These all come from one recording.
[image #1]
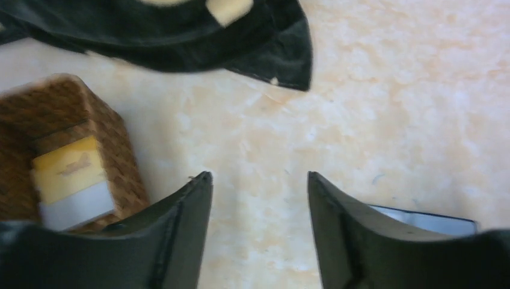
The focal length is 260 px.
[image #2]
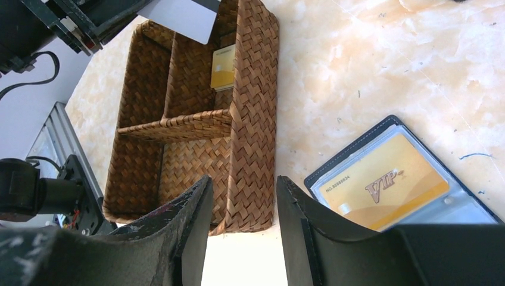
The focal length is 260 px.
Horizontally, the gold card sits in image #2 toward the right.
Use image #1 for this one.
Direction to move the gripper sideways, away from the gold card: right.
